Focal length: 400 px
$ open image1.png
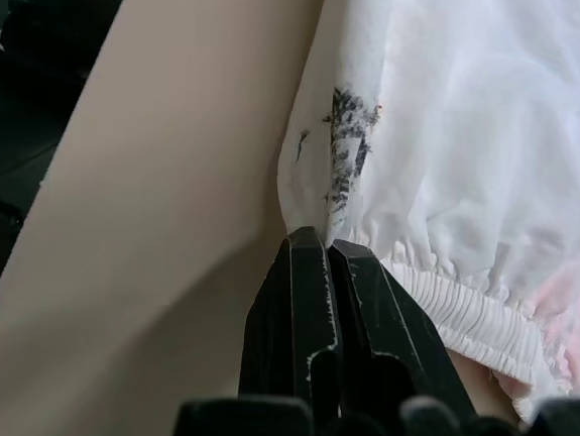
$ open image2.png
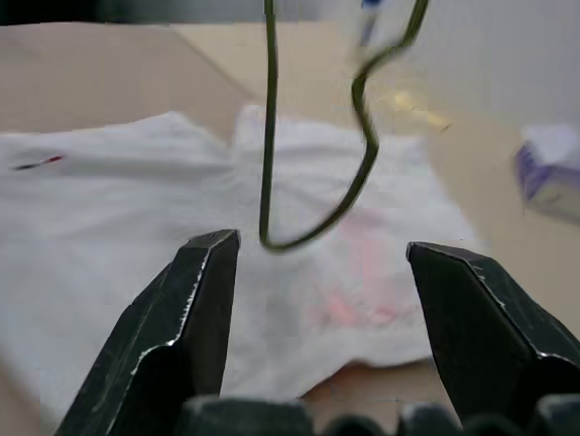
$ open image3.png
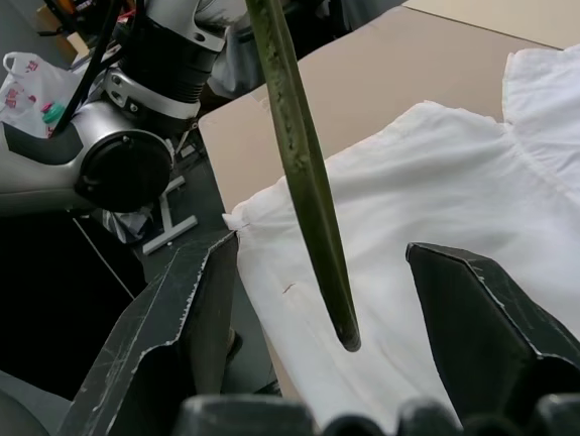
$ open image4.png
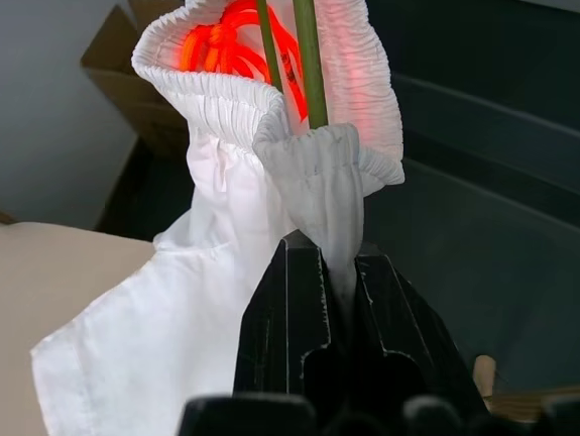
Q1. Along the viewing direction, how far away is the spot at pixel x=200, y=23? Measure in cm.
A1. 15.2 cm

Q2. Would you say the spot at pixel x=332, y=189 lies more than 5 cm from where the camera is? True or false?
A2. True

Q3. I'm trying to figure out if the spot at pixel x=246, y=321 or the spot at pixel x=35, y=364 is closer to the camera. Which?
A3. The spot at pixel x=246, y=321

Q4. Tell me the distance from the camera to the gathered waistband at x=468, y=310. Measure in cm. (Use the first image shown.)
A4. 11.5 cm

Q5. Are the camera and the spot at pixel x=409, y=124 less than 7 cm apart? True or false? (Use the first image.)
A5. False

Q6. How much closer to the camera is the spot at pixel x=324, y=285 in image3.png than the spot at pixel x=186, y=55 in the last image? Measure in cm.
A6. 7.2 cm

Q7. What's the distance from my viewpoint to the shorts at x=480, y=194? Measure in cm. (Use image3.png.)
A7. 30.0 cm

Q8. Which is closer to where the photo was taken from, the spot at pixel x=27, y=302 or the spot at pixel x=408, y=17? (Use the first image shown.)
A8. The spot at pixel x=27, y=302

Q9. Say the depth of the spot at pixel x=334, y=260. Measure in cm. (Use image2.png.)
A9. 32.2 cm

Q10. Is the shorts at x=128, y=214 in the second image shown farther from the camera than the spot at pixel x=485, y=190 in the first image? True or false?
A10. True

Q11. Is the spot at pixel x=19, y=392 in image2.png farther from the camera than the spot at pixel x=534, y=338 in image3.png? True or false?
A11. True

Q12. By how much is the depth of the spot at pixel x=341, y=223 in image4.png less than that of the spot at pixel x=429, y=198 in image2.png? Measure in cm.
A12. 38.6 cm

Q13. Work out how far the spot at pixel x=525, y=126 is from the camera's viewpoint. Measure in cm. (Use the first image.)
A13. 13.6 cm

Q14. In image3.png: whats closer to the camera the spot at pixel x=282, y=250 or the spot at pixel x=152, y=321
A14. The spot at pixel x=152, y=321

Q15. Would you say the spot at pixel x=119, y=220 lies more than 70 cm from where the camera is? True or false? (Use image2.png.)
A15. False

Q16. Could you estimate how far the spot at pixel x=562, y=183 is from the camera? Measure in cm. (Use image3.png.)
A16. 26.7 cm

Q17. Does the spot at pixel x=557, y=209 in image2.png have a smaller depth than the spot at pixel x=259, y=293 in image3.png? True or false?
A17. False

